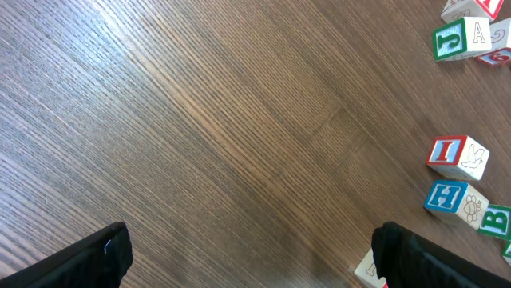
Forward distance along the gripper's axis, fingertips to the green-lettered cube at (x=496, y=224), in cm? 11.7 cm
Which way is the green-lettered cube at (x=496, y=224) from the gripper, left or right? right
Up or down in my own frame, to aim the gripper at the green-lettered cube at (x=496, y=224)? down
